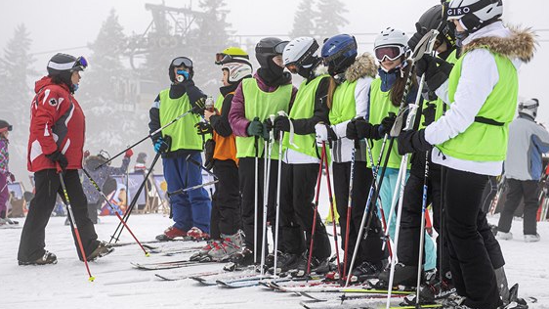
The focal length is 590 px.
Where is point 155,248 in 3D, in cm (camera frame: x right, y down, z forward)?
(-140, 111, 696)

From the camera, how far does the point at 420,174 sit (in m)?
4.18

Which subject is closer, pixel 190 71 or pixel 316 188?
pixel 316 188

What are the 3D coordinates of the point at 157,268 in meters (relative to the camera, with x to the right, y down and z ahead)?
(-1.11, 1.09, 5.62)

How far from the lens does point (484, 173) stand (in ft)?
11.1

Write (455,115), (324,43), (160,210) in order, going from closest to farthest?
(455,115), (324,43), (160,210)

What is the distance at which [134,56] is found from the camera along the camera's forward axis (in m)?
41.9

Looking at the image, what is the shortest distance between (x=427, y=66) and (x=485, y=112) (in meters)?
0.53

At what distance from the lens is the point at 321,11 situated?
139 feet

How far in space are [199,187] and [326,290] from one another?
3351 millimetres

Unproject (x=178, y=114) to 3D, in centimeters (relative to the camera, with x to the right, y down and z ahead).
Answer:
(-123, -50, 748)

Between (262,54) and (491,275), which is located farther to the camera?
(262,54)

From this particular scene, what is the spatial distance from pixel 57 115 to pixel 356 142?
3.07 m

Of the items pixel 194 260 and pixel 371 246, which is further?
pixel 194 260

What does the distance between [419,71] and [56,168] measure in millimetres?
3848

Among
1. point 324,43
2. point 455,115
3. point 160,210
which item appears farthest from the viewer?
point 160,210

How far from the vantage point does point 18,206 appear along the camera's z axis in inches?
599

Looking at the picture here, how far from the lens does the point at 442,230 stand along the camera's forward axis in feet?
13.0

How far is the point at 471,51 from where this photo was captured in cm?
341

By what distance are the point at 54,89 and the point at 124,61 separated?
56.4 metres

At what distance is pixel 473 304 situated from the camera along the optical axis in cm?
349

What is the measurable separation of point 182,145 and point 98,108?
141 ft

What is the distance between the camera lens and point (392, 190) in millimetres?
4602
